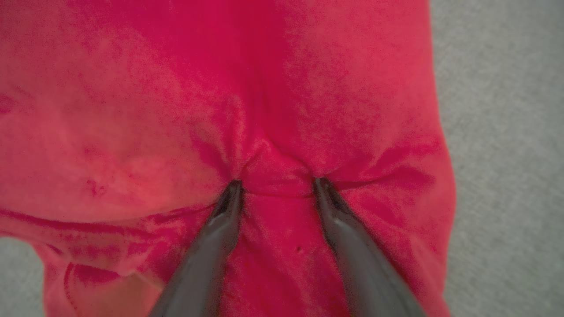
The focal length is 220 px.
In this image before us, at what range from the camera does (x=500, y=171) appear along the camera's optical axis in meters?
0.09

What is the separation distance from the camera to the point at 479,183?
0.09m

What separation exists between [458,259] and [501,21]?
126 mm

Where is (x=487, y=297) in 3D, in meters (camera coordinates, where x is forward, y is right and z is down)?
(0.080, 0.082, 0.057)

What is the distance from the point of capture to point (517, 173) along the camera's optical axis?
0.287ft

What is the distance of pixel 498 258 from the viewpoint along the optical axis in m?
0.08

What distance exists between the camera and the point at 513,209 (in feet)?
0.28

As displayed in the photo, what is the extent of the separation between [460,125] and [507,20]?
74 mm

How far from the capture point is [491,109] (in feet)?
0.31

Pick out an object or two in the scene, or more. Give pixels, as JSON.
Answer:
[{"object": "red cloth", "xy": [132, 109]}]

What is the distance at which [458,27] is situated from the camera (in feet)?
0.35

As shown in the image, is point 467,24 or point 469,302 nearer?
point 469,302

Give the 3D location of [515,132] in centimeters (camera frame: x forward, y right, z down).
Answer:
(9.2, 10.6, -1.0)

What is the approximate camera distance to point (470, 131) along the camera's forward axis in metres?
0.09

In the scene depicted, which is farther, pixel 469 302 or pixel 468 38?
pixel 468 38

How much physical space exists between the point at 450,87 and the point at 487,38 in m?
0.04
